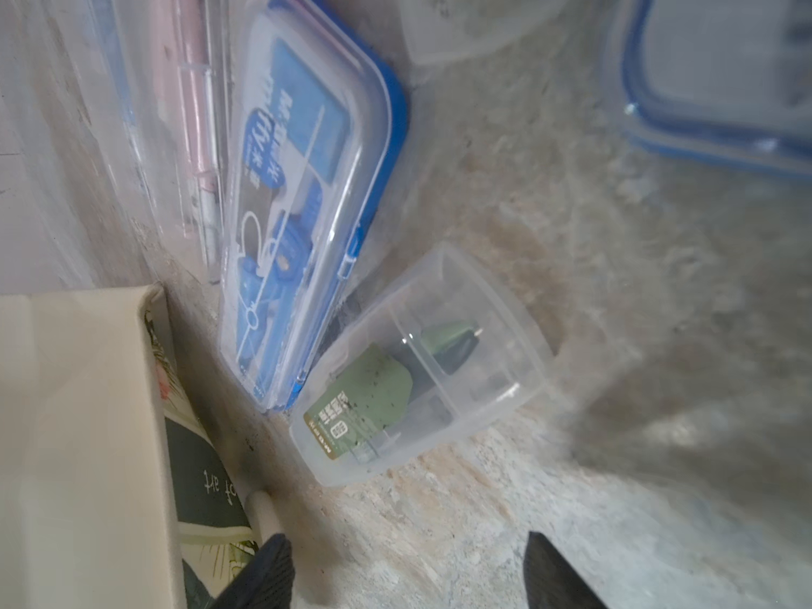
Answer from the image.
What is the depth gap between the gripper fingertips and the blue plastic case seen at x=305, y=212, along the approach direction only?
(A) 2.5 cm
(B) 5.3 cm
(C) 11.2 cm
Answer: (B) 5.3 cm
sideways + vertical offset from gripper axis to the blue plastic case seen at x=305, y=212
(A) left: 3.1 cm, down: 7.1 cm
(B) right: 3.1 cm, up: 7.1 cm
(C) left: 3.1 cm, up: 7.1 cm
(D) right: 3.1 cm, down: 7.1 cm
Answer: (C) left: 3.1 cm, up: 7.1 cm
